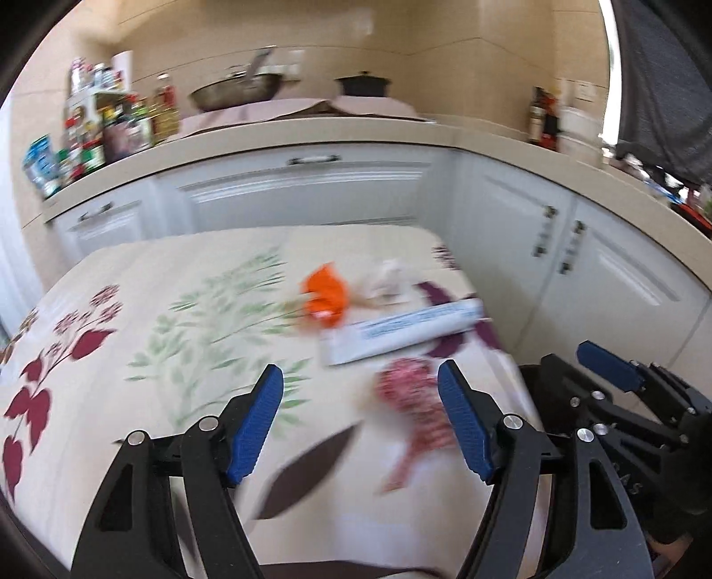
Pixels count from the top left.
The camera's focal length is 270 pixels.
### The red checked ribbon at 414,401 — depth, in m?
0.158 m

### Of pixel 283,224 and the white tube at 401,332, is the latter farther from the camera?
no

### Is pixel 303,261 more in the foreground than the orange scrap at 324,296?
no

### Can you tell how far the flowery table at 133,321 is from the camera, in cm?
23.5 cm

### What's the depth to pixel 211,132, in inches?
17.7 in

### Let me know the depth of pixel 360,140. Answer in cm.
57.7 cm

